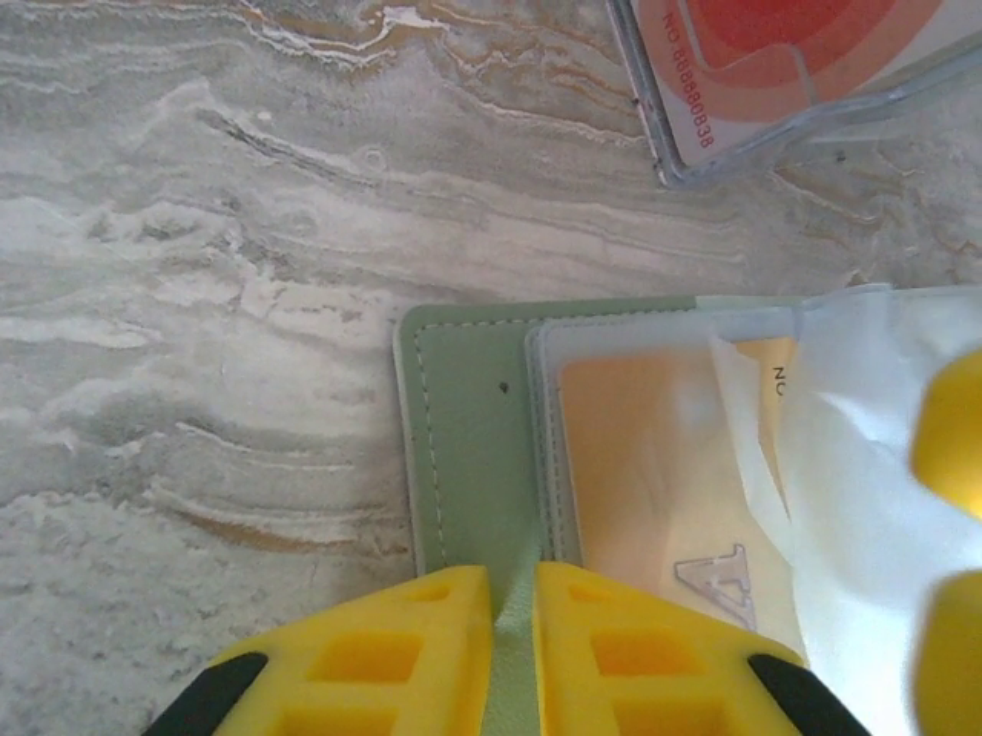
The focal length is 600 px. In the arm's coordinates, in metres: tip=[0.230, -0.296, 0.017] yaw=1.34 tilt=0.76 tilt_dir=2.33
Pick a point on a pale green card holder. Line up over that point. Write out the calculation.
Pale green card holder: at (461, 443)
Spot straight below the gripper: (501, 593)
Gap right in the picture ≈ -0.007 m
Gap up in the picture ≈ 0.024 m
Picture right, in the arm's axes = (cos(yaw), sin(yaw)) = (cos(1.34), sin(1.34)) = (0.229, 0.973)
Picture up, in the arm's axes = (-sin(yaw), cos(yaw)) = (-0.973, 0.229)
Move = gap right · picture right + gap up · picture up = -0.007 · (0.229, 0.973) + 0.024 · (-0.973, 0.229) = (-0.025, -0.001) m
Target = tip + move = (0.230, -0.296) + (-0.025, -0.001) = (0.205, -0.297) m
Distance to move = √((-0.025)² + (-0.001)²) = 0.025 m
Lined up before the move (within 0.02 m)? 0.025 ≥ 0.02, so no
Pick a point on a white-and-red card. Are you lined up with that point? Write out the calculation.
White-and-red card: at (769, 63)
Spot straight below the gripper: (501, 593)
Gap right in the picture ≈ 0.040 m
Gap up in the picture ≈ 0.091 m
Picture right, in the arm's axes = (cos(yaw), sin(yaw)) = (cos(1.34), sin(1.34)) = (0.229, 0.973)
Picture up, in the arm's axes = (-sin(yaw), cos(yaw)) = (-0.973, 0.229)
Move = gap right · picture right + gap up · picture up = 0.040 · (0.229, 0.973) + 0.091 · (-0.973, 0.229) = (-0.079, 0.060) m
Target = tip + move = (0.230, -0.296) + (-0.079, 0.060) = (0.151, -0.236) m
Distance to move = √((-0.079)² + 0.060²) = 0.099 m
Lined up (within 0.02 m)? 0.099 ≥ 0.02, so no
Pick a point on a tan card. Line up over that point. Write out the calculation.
Tan card: at (645, 460)
Spot straight below the gripper: (501, 593)
Gap right in the picture ≈ 0.025 m
Gap up in the picture ≈ 0.021 m
Picture right, in the arm's axes = (cos(yaw), sin(yaw)) = (cos(1.34), sin(1.34)) = (0.229, 0.973)
Picture up, in the arm's axes = (-sin(yaw), cos(yaw)) = (-0.973, 0.229)
Move = gap right · picture right + gap up · picture up = 0.025 · (0.229, 0.973) + 0.021 · (-0.973, 0.229) = (-0.015, 0.029) m
Target = tip + move = (0.230, -0.296) + (-0.015, 0.029) = (0.215, -0.267) m
Distance to move = √((-0.015)² + 0.029²) = 0.033 m
Lined up before the move (within 0.02 m)? 0.033 ≥ 0.02, so no
